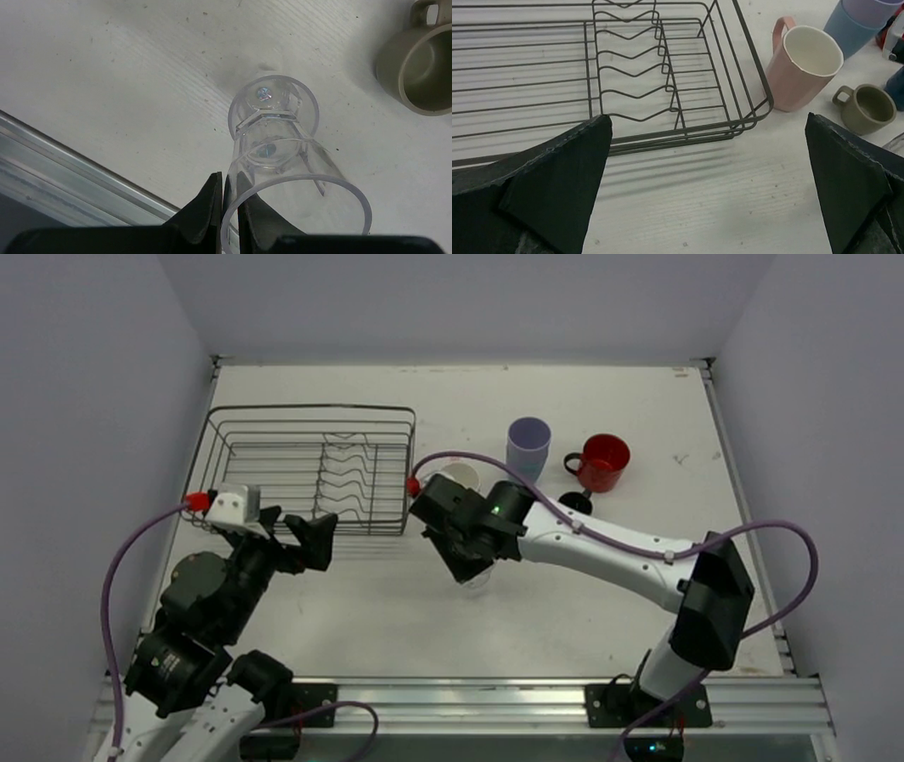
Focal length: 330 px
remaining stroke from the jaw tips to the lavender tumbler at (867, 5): 303mm
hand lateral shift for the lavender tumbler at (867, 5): Right by 209mm
